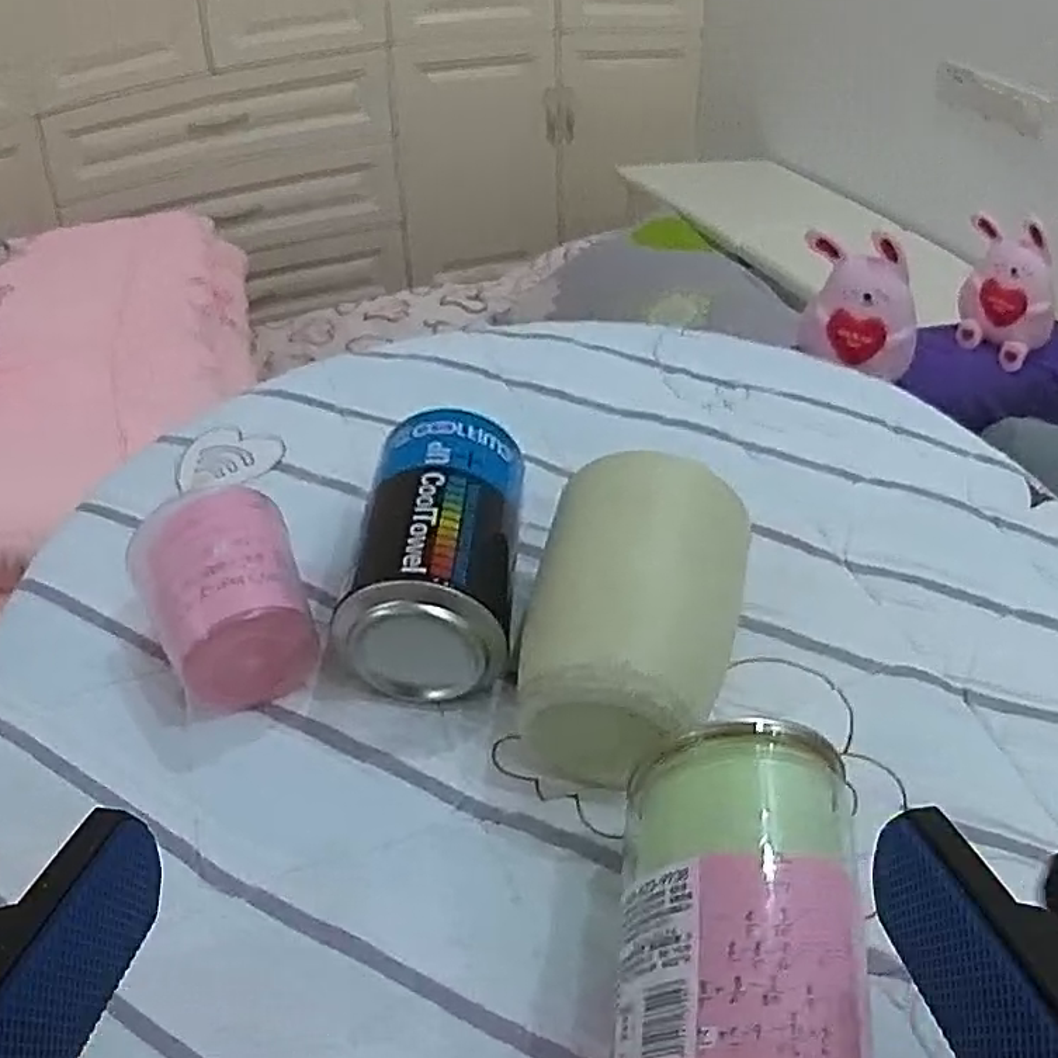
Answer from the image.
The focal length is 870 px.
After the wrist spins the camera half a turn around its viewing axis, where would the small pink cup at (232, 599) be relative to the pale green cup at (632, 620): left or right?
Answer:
right
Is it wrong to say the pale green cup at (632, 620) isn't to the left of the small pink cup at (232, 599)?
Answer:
no
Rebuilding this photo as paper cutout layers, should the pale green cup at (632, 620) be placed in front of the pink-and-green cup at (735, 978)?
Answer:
no
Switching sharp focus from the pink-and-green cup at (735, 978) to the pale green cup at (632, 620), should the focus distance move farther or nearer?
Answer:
farther
